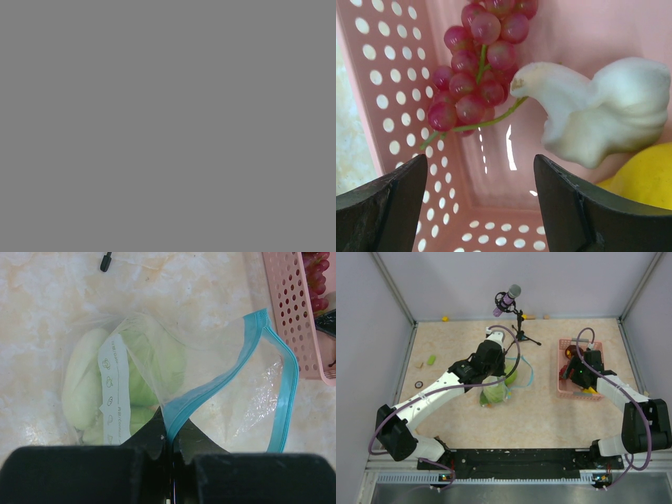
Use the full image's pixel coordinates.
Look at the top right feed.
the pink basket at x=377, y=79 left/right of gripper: left
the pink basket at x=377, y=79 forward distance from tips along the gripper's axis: 30 mm
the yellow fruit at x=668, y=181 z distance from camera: 106 mm
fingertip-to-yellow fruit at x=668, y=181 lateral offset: right by 89 mm
